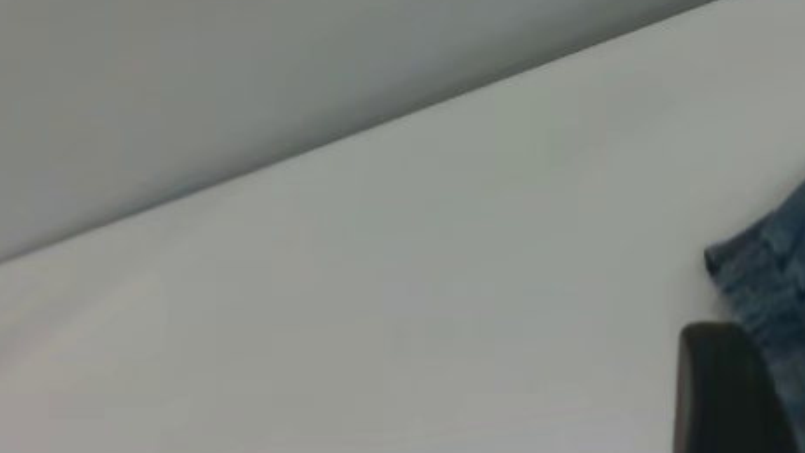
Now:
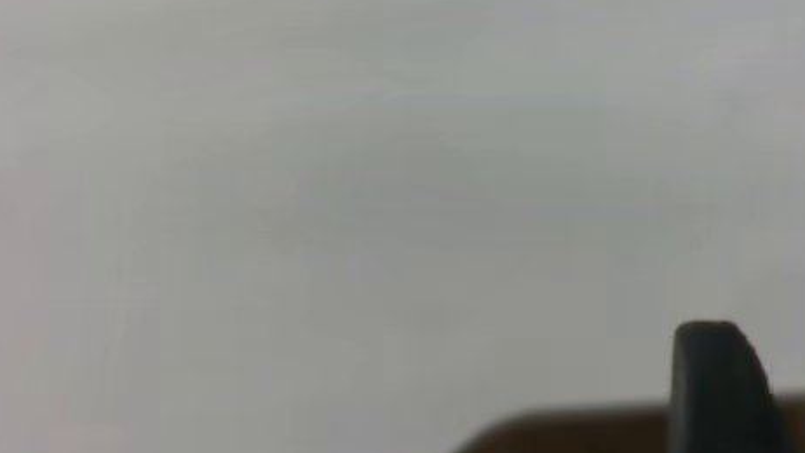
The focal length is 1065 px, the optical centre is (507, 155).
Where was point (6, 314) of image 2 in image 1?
out of view
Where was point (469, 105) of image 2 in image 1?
out of view
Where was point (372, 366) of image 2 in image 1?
out of view
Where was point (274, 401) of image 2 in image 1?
out of view
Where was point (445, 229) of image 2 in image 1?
out of view
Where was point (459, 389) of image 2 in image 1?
out of view
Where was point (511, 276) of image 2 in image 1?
out of view
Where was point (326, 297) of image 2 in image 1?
out of view
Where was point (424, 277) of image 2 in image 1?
out of view
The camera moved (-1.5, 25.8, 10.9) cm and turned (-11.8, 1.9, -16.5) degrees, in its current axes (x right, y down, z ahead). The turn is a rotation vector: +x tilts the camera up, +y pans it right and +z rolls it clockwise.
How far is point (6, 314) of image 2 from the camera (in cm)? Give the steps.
Match in image 1: out of view, so can't triangulate
Depth ≈ 38.0 cm
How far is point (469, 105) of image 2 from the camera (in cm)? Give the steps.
Match in image 1: out of view, so can't triangulate
Depth ≈ 41.5 cm
